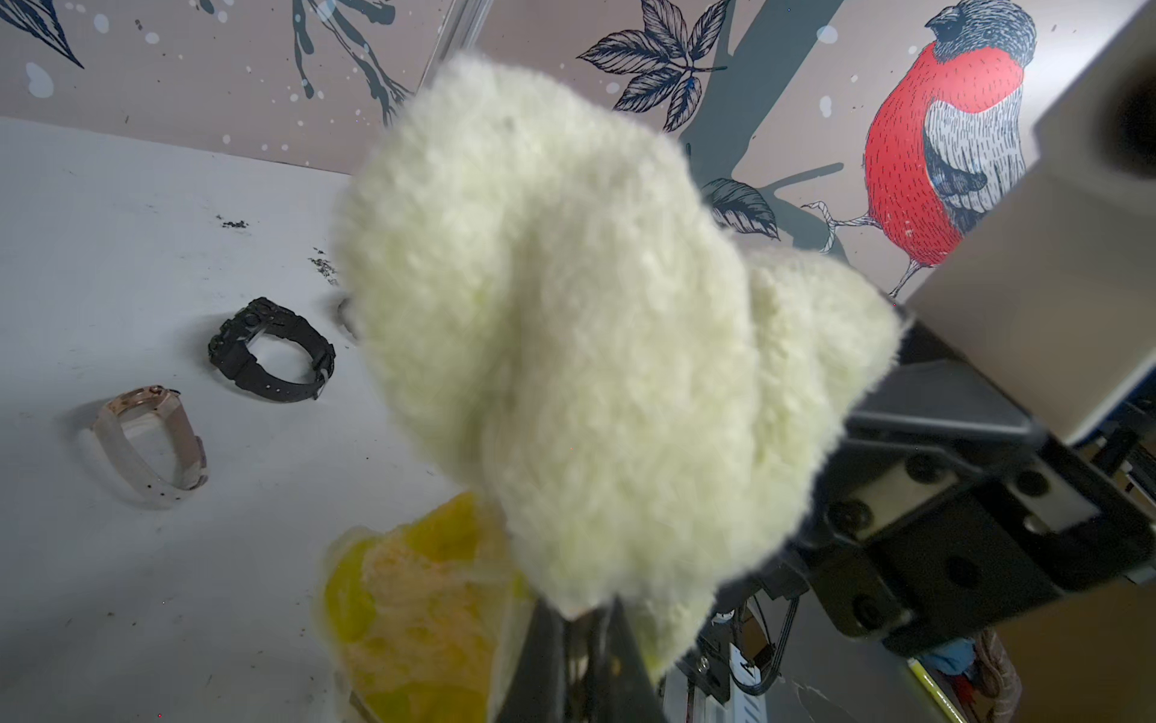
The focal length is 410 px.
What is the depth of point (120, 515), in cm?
21.8
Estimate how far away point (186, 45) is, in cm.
45.4
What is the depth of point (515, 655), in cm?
7.5
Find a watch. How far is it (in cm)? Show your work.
Location: (267, 317)
Edge pixels: (249, 391), (298, 316)
Apparent span = sqrt((298 - 249)**2 + (391 - 316)**2) = 90 px
Real span ~ 7.4 cm
Distance from the camera = focal length * real span / apparent span = 410 * 7.4 / 90 = 33.7 cm
